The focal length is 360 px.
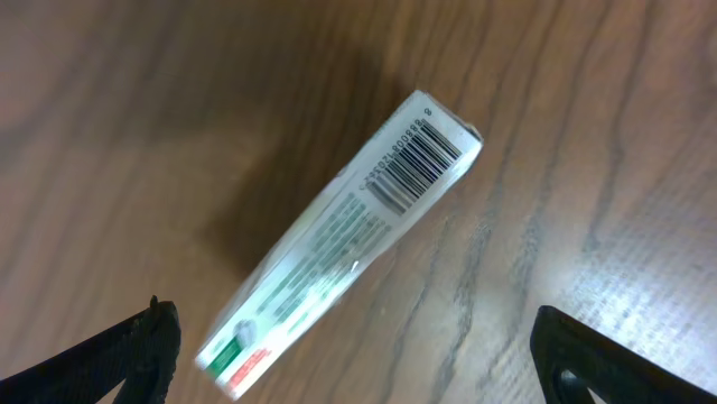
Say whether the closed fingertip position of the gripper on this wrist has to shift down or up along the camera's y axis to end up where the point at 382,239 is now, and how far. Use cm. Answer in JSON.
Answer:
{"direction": "up", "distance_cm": 2.3}

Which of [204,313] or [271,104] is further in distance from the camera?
[204,313]

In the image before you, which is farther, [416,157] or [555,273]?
[555,273]

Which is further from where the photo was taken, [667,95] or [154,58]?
[154,58]

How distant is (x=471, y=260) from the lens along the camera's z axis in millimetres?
161

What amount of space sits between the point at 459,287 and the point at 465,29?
0.109 m

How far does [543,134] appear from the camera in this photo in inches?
5.76

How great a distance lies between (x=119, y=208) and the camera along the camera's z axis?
0.177 metres

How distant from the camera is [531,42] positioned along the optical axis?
0.140m

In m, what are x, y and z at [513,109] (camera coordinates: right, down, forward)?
(0.064, -0.037, 0.146)

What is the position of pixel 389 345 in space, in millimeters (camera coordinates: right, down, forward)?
(16, 69, 175)

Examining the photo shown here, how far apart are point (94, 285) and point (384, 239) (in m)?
0.168

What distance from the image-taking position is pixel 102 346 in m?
0.068

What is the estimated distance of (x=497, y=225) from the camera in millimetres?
156

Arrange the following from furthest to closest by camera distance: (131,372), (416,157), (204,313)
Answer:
1. (204,313)
2. (416,157)
3. (131,372)

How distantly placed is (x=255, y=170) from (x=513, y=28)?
121 millimetres

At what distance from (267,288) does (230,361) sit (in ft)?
0.103

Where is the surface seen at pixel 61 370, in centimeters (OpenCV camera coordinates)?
(-4.9, 2.8, 6.0)

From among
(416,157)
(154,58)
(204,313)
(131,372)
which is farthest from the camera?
(204,313)

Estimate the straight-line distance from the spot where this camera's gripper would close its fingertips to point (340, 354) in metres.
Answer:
0.094

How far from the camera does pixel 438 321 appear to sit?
0.554 feet

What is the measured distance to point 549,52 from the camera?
14.0 cm

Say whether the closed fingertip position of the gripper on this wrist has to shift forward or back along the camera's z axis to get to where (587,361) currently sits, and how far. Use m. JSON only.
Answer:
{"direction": "back", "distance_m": 0.021}

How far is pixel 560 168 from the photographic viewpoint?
0.486 feet

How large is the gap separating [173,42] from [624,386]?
18.8cm

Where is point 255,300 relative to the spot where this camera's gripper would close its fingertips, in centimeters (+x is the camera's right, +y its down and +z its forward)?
(-3.3, -0.1, 2.7)

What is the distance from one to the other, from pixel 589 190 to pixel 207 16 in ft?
0.576
